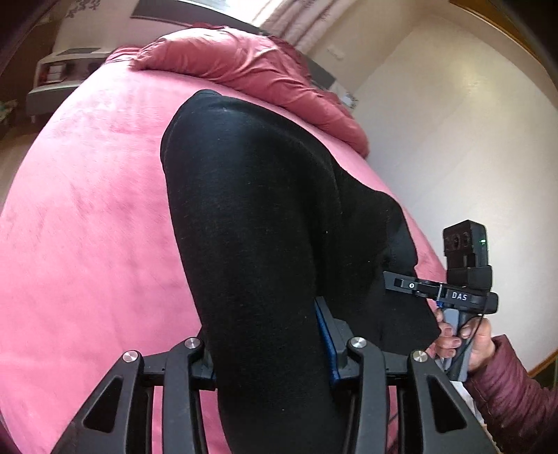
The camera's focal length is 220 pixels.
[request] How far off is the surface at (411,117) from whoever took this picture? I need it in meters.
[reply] About 1.579 meters.
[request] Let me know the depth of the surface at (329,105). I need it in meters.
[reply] About 1.062 meters.
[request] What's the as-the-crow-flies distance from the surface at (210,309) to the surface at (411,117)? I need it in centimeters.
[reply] About 246.6 centimeters.
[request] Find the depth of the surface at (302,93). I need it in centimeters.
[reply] About 91.9 centimeters.
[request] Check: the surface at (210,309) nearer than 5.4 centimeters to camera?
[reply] No.
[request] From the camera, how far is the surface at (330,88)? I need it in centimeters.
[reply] About 170.0 centimeters.
